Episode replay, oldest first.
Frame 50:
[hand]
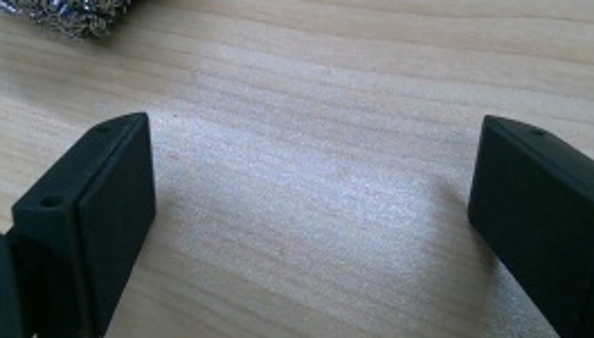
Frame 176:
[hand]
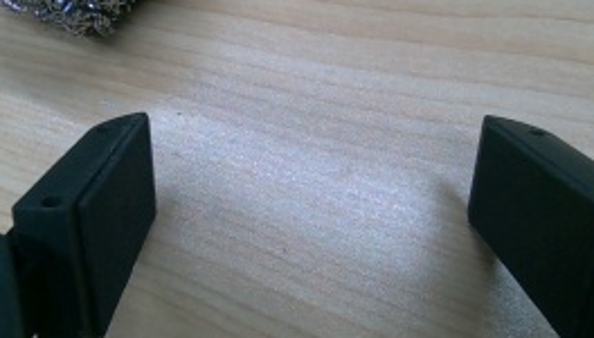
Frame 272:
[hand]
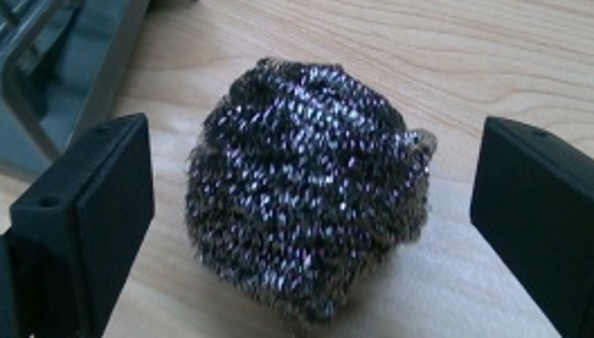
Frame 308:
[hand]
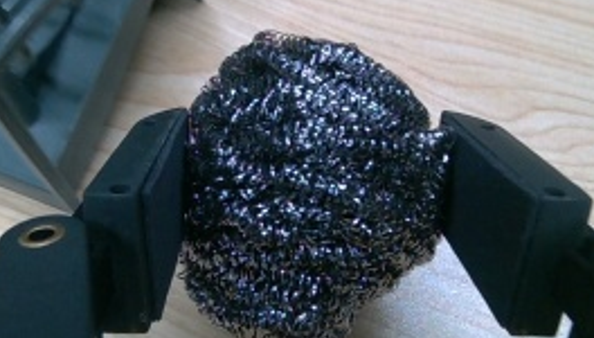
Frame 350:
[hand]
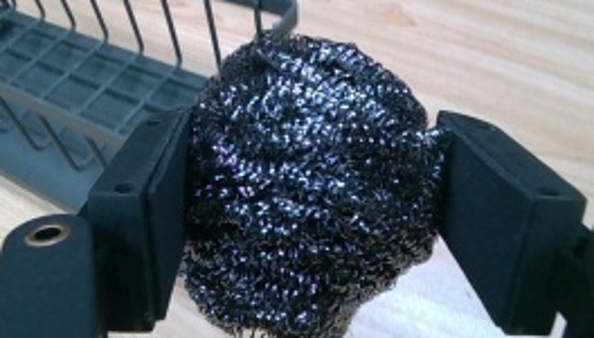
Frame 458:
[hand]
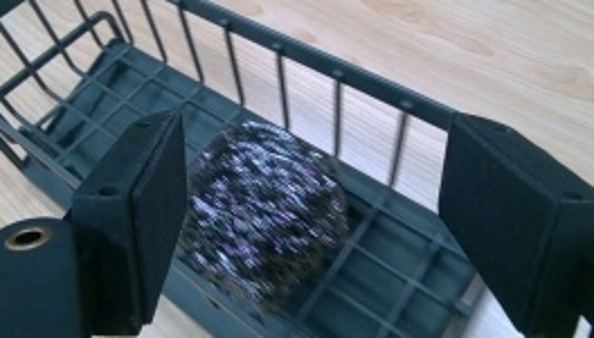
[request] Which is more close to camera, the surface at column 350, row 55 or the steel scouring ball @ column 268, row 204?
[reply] The steel scouring ball @ column 268, row 204
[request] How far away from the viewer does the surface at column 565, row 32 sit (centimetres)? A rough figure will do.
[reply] 31 centimeters
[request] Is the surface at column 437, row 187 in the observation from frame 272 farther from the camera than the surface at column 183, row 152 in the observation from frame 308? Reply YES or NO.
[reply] YES
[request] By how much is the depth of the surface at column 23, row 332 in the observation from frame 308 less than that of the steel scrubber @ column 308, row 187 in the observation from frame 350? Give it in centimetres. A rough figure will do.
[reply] 3 centimeters
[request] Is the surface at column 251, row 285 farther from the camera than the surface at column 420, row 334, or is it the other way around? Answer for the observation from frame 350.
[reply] The surface at column 420, row 334
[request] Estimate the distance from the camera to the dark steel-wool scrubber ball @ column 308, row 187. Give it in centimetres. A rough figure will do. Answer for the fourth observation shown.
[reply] 8 centimeters
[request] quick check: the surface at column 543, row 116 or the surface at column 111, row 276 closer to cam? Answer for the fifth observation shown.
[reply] The surface at column 111, row 276
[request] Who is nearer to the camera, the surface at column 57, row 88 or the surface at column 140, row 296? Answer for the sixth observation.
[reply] The surface at column 140, row 296
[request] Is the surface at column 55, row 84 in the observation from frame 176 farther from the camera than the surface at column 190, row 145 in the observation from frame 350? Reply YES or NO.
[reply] YES
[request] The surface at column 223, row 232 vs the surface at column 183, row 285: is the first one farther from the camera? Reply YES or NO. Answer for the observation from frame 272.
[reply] NO
